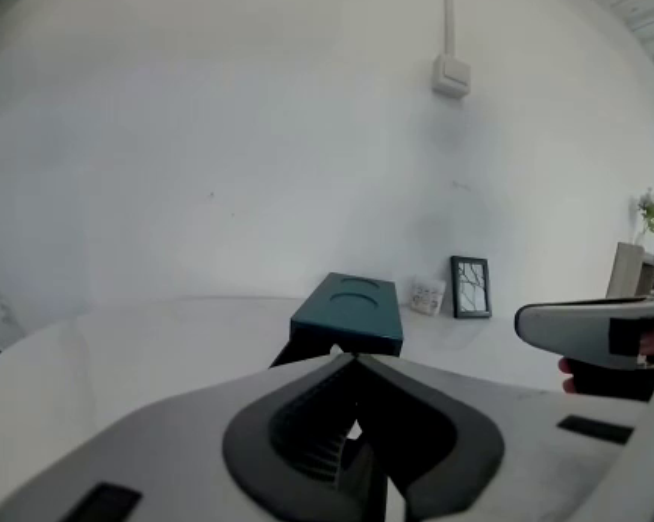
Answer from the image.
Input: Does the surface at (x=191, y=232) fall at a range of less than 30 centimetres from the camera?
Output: No.
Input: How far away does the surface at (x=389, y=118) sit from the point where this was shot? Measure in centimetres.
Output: 43.2 centimetres.
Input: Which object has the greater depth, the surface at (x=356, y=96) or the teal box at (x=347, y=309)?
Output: The surface at (x=356, y=96).
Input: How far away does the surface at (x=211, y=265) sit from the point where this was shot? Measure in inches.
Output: 19.5 inches.
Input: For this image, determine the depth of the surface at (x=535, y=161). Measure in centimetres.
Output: 45.5 centimetres.
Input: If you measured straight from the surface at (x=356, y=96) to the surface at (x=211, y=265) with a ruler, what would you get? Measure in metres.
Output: 0.491 metres.
